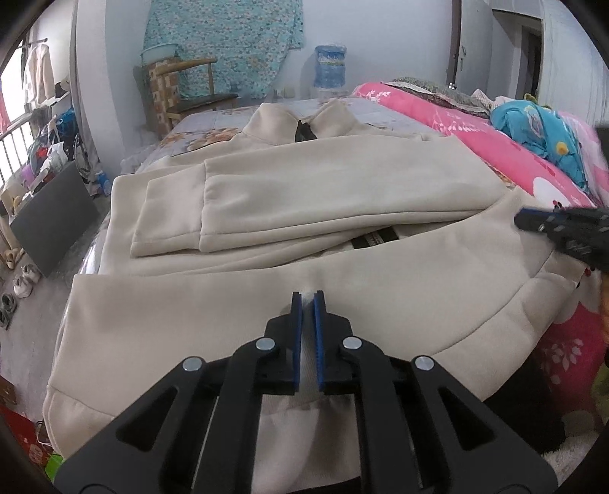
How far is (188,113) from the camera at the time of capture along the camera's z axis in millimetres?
1052

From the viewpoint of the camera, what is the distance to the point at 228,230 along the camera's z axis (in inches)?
6.15

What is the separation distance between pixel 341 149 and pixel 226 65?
75.00 inches

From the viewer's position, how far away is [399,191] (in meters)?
0.195

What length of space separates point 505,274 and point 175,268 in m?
0.248

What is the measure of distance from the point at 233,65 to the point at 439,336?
83.34 inches

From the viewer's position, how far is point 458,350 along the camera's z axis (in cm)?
10.0

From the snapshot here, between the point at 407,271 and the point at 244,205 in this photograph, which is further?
the point at 244,205

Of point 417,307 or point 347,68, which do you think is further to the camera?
point 347,68

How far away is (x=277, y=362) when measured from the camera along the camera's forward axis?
71 millimetres

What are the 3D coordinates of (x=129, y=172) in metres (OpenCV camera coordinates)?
(-1.161, -0.461, 1.165)

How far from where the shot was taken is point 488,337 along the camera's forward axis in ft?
0.334

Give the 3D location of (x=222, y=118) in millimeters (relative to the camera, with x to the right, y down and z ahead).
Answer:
(-206, -304, 490)

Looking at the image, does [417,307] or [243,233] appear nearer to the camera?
[417,307]

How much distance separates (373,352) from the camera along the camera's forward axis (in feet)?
0.236

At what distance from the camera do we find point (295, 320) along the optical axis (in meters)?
0.094

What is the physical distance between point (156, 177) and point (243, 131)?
15.1 cm

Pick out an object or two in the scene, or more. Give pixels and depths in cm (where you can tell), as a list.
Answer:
- sleeve (244, 213): 16.7 cm
- water jug (329, 68)
- wooden chair (201, 100): 116.9 cm
- pink quilt (476, 141): 35.7 cm
- turquoise plush toy (541, 133)
- beige jacket (289, 213): 17.0 cm
